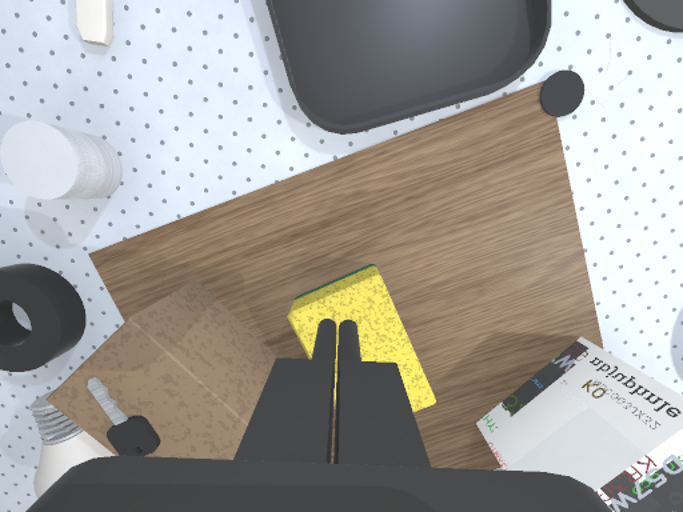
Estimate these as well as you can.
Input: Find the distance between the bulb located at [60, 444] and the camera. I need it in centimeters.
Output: I'd estimate 18.6 cm.
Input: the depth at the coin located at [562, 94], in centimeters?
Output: I'd say 17.4 cm.
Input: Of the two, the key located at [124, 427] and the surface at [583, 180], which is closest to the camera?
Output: The key located at [124, 427] is the nearer one.
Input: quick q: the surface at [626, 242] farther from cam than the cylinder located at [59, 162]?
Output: yes
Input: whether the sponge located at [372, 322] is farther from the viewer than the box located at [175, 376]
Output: yes
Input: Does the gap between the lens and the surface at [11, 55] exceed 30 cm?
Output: no
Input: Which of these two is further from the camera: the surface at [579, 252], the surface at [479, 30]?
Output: The surface at [579, 252], by depth.
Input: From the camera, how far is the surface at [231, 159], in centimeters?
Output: Approximately 18.5 cm.
